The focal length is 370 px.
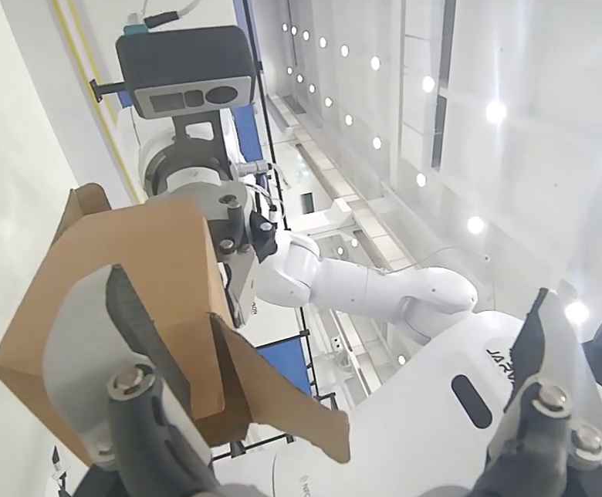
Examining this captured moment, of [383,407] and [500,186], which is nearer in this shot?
[383,407]

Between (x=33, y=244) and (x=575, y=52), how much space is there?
4.564 m

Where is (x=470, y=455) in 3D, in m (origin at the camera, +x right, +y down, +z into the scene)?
(0.178, 0.220, 0.355)

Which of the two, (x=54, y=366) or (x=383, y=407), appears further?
(x=383, y=407)

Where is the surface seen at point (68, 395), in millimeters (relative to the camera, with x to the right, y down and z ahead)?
(-50, 32, 82)

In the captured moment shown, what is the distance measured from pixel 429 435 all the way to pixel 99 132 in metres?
2.959

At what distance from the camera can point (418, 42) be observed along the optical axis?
16.937ft

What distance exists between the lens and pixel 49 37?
2.235 m

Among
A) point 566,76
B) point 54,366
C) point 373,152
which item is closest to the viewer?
point 54,366

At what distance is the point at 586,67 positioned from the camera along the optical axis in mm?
3268

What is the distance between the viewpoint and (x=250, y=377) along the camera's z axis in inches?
5.97

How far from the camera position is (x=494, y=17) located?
156.85 inches

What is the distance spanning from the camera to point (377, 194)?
7.050 m

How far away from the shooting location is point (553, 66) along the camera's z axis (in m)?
3.551

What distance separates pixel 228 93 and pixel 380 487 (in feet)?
1.349

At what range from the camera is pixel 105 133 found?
9.078 feet

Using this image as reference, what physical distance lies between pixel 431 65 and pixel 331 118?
2.957 meters

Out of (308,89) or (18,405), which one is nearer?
(18,405)

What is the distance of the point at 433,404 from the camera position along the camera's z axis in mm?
418

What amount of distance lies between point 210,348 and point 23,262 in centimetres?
39.1

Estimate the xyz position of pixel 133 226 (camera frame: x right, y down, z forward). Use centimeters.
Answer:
(-8.7, -1.1, 20.3)

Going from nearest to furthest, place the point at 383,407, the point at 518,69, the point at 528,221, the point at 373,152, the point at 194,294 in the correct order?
the point at 194,294
the point at 383,407
the point at 518,69
the point at 528,221
the point at 373,152

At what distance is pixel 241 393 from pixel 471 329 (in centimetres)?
39.5
